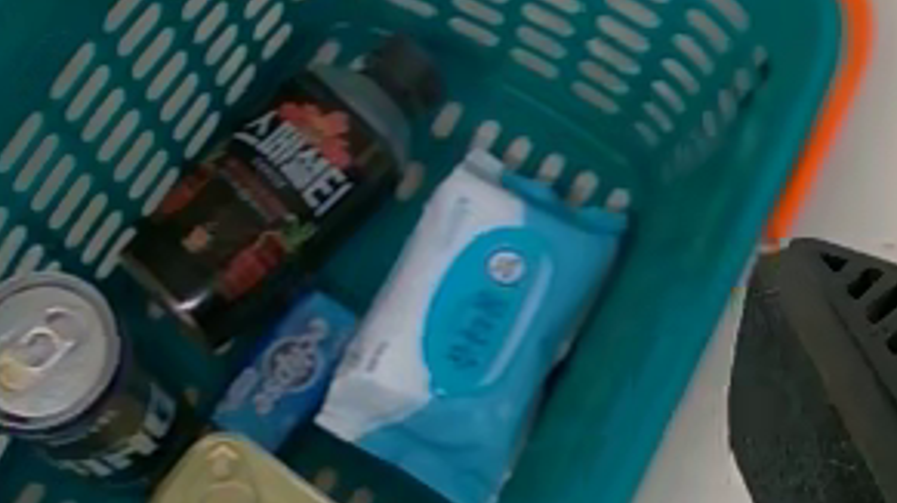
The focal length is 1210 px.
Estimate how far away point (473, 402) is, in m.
0.50
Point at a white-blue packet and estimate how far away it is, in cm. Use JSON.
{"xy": [479, 328], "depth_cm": 50.7}
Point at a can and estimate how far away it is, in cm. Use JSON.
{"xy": [63, 368], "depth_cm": 40.1}
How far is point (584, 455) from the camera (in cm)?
38.0
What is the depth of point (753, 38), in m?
0.46
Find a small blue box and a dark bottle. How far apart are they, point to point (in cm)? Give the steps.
Small blue box: pixel (288, 368), depth ≈ 52.9 cm
Dark bottle: pixel (278, 189), depth ≈ 51.3 cm
Difference in the image plane ≈ 7.9 cm
Depth difference = 52.9 - 51.3 = 1.6 cm
Straight-line distance = √(difference in the image plane² + depth difference²) = √(7.9² + 1.6²) = 8.1 cm
